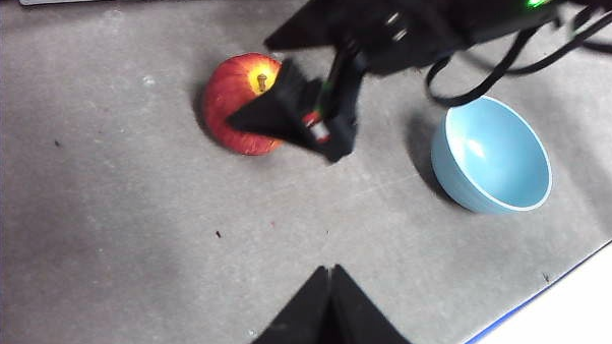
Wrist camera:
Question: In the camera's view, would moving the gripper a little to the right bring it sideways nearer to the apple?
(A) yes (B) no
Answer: B

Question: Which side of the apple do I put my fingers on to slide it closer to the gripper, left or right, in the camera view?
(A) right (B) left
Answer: B

